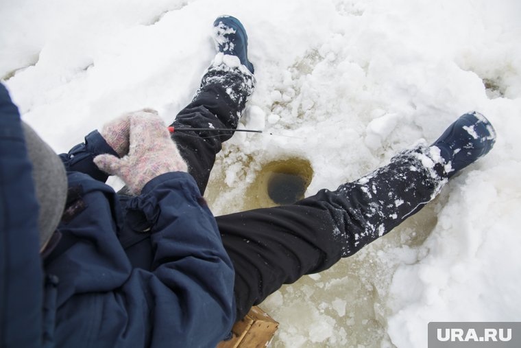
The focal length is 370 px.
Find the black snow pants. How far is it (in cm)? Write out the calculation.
Position in the image: (308, 218)
Opposite edges: (172, 136), (386, 233)
Apparent size = sqrt((386 - 172)^2 + (233 - 136)^2) = 235 px
True size ≈ 53.1 cm
Distance = focal length * true size / apparent size = 370 * 53.1 / 235 = 83.6 cm
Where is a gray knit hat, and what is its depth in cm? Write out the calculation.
Position in the image: (46, 182)
Opposite edges: (23, 122), (49, 237)
Apparent size = sqrt((49 - 23)^2 + (237 - 122)^2) = 118 px
True size ≈ 14.3 cm
Distance = focal length * true size / apparent size = 370 * 14.3 / 118 = 44.8 cm
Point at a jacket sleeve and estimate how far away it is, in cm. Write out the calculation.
Position in the image: (87, 156)
Opposite edges: (67, 171), (106, 142)
Apparent size = sqrt((106 - 67)^2 + (171 - 142)^2) = 49 px
True size ≈ 10.2 cm
Distance = focal length * true size / apparent size = 370 * 10.2 / 49 = 77.0 cm
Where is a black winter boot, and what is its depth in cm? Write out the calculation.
Position in the image: (465, 141)
Opposite edges: (445, 170), (487, 119)
Apparent size = sqrt((487 - 445)^2 + (170 - 119)^2) = 66 px
True size ≈ 16.4 cm
Distance = focal length * true size / apparent size = 370 * 16.4 / 66 = 91.9 cm
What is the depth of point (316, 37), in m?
1.204
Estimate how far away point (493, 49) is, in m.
1.061
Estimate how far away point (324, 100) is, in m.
1.144
